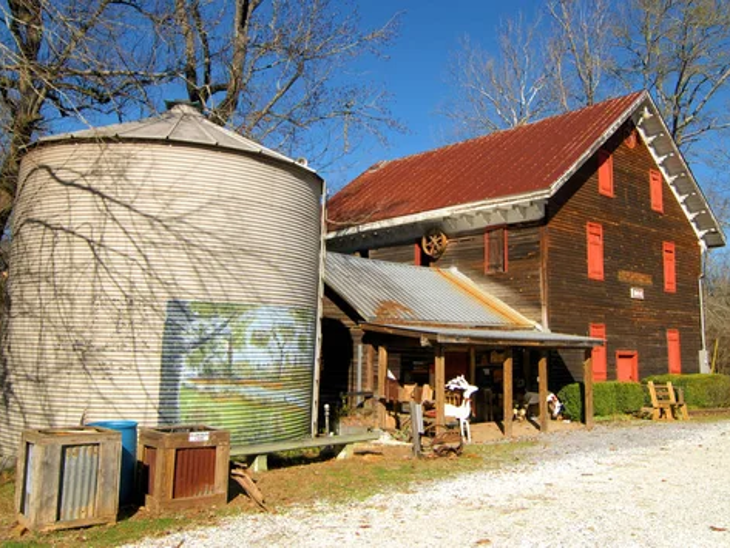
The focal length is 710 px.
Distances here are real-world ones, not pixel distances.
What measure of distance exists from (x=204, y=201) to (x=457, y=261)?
37.0ft

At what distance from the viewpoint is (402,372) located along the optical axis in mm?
16651

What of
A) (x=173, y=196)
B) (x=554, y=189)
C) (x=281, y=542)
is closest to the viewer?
(x=281, y=542)

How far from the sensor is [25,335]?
10.7 meters

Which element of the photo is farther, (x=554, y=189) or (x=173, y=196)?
(x=554, y=189)

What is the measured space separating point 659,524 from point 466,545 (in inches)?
88.9

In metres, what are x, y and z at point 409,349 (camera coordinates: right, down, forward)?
(1.07, 1.80, 16.85)

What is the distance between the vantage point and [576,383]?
59.5ft

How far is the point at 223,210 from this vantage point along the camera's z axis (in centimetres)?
1101

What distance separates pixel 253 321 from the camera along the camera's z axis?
11.2 metres

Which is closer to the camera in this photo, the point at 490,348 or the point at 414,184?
the point at 490,348

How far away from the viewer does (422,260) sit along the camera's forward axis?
72.1 feet

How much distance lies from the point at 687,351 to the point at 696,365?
2.46 ft

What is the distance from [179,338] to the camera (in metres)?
10.5

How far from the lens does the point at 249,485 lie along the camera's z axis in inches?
337

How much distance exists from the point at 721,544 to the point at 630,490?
8.63 feet

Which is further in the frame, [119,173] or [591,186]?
[591,186]

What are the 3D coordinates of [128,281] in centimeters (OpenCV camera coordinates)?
(-340, 11, 1036)

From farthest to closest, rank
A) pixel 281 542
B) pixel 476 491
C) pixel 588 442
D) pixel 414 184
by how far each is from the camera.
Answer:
1. pixel 414 184
2. pixel 588 442
3. pixel 476 491
4. pixel 281 542

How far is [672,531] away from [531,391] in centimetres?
1188

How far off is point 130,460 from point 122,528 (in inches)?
44.5

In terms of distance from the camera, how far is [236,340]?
10.9 metres

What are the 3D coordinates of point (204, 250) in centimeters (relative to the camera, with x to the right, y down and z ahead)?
(-241, -35, 1077)
